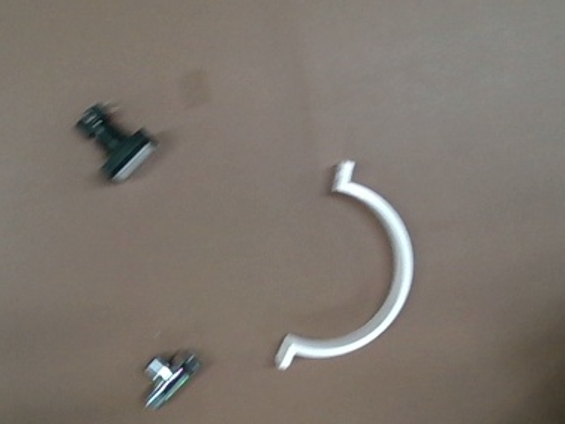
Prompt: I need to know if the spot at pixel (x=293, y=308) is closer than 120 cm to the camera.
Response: yes

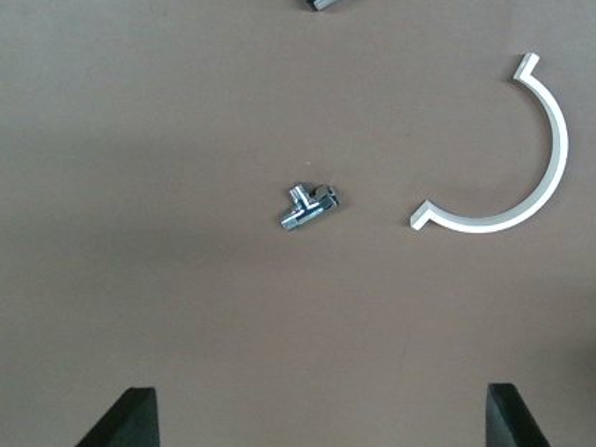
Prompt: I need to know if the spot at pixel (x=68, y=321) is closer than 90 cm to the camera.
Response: yes

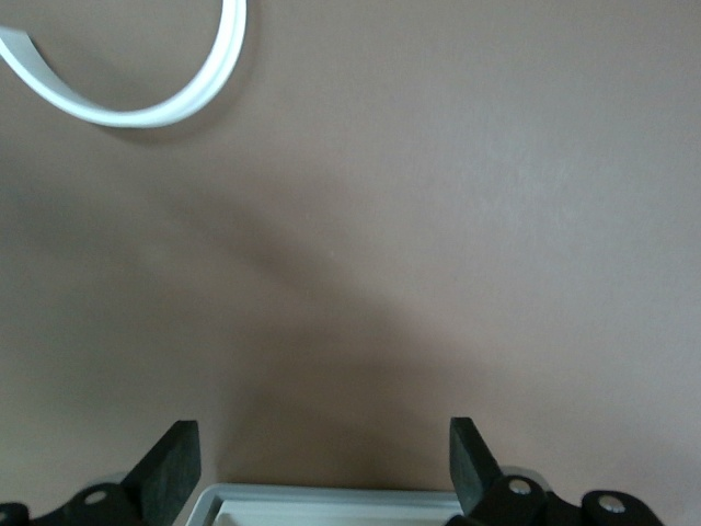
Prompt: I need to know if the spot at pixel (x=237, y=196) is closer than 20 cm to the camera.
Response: no

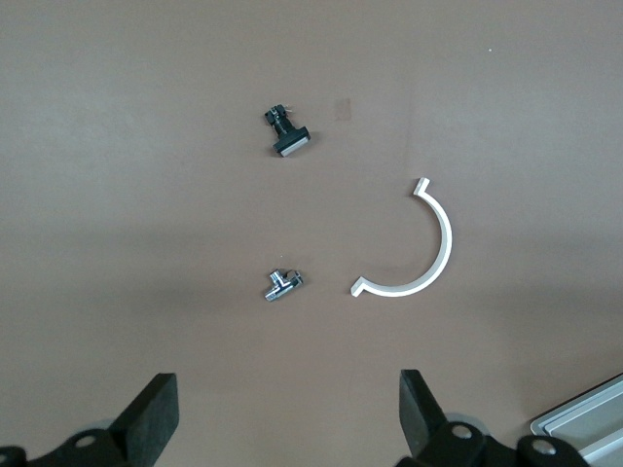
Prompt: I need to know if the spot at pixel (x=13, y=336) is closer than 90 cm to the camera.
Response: yes

